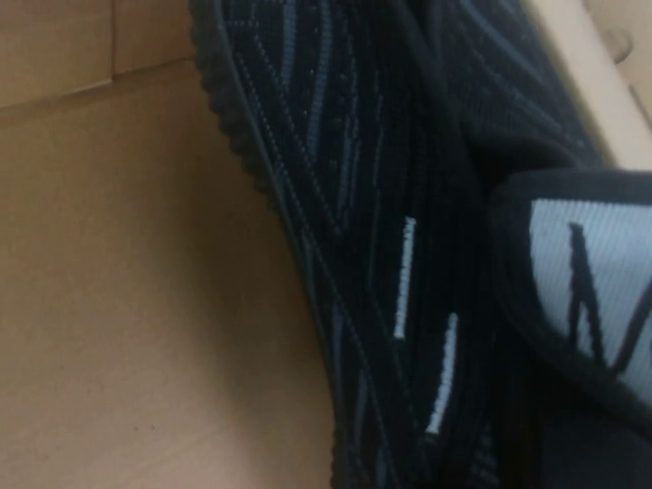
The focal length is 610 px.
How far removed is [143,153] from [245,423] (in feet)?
0.395

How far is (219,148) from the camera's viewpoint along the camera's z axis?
27.4cm

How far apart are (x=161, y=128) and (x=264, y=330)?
98mm

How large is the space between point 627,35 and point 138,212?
0.275m

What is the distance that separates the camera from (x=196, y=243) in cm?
25.9

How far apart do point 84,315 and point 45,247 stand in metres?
0.030

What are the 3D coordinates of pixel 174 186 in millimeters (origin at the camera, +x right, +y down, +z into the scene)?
(-61, -28, 262)

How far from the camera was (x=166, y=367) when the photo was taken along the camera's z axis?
0.795 feet

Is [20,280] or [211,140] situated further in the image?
[211,140]

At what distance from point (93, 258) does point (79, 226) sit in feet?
0.045

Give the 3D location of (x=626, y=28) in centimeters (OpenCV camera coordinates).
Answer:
(16.8, -12.1, 33.5)

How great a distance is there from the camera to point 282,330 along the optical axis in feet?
0.861

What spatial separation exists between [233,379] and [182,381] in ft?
0.067

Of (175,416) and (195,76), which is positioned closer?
(175,416)

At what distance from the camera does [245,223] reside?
269mm

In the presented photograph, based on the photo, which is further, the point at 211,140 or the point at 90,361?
the point at 211,140

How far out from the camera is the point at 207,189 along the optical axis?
0.877ft

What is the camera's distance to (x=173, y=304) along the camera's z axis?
249 mm

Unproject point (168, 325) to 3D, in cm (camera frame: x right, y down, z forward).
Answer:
(-6.0, 3.0, 24.6)

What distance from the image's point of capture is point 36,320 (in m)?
0.230

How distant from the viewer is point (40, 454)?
0.219 meters
